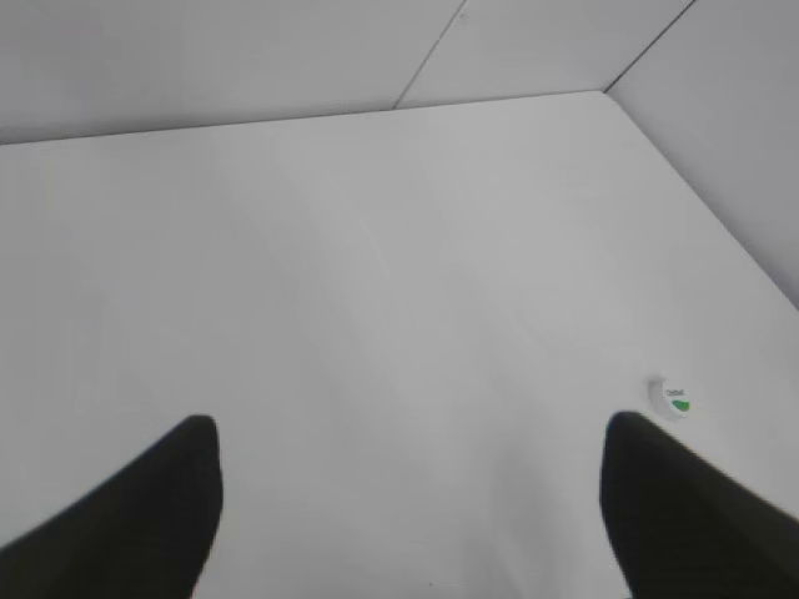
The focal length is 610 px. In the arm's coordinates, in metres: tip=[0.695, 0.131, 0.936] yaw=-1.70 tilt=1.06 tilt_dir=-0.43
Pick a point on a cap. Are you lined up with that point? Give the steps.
Cap: at (673, 401)
Spot straight below the gripper: (195, 585)
Gap right in the picture ≈ 0.333 m
Gap up in the picture ≈ 0.155 m
Picture right, in the arm's axes = (cos(yaw), sin(yaw)) = (cos(-1.70), sin(-1.70)) = (-0.129, -0.992)
Picture up, in the arm's axes = (-sin(yaw), cos(yaw)) = (0.992, -0.129)
Move = gap right × picture right + gap up × picture up = 0.333 × (-0.129, -0.992) + 0.155 × (0.992, -0.129) = (0.111, -0.350) m
Goal = tip + move = (0.695, 0.131) + (0.111, -0.350) = (0.806, -0.219) m
Length of the move = √(0.111² + (-0.350)²) = 0.367 m
Lined up (within 0.02 m)? 0.367 ≥ 0.02, so no
